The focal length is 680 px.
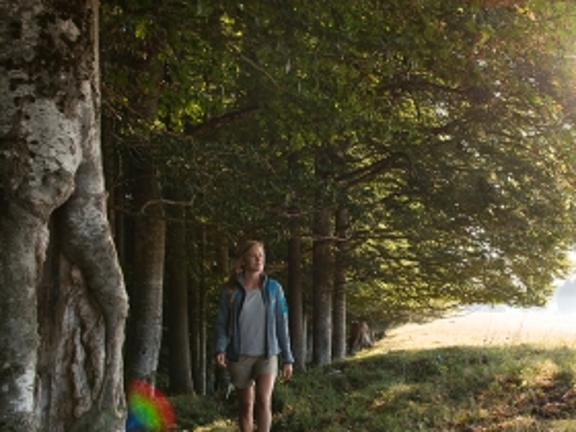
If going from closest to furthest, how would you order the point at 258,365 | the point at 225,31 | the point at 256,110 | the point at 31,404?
the point at 31,404 → the point at 258,365 → the point at 225,31 → the point at 256,110

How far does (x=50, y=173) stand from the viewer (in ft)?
14.9

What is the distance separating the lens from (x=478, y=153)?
13352 millimetres

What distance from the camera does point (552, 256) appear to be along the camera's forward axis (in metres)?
16.1

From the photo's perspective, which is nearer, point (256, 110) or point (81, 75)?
point (81, 75)

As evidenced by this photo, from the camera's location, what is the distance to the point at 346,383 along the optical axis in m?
12.6

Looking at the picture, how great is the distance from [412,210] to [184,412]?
6.29m

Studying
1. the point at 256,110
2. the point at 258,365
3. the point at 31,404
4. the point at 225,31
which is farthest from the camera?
the point at 256,110

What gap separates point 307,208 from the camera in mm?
12072

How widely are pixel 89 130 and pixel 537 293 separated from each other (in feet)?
55.7

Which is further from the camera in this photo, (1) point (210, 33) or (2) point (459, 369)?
(2) point (459, 369)

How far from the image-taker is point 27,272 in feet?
14.7

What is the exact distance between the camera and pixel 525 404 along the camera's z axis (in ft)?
26.9

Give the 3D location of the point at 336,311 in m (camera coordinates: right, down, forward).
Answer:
(1.61, 3.12, 22.06)

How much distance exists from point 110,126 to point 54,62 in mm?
4983

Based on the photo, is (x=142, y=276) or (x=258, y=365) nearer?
(x=258, y=365)

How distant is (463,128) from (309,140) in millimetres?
4162

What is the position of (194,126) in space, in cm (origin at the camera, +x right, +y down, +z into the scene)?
(-165, -163, 1306)

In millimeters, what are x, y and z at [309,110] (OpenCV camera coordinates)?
(321, -1421, 9314)

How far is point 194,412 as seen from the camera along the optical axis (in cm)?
1202

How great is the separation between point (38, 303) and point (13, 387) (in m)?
0.59

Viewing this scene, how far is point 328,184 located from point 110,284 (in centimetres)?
772

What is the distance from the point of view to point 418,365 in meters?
13.4
